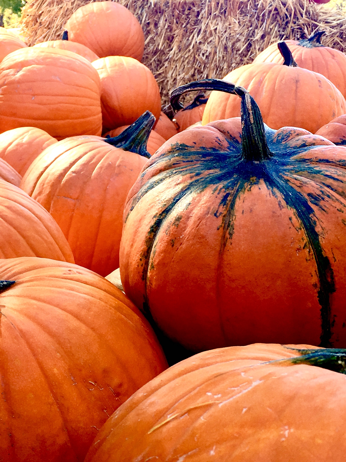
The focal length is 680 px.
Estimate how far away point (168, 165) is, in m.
0.912
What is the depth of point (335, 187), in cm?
81.5
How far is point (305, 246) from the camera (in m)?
0.789
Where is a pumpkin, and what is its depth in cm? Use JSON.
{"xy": [90, 190], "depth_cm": 118.1}
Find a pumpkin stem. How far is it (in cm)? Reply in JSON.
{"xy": [246, 114], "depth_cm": 85.5}
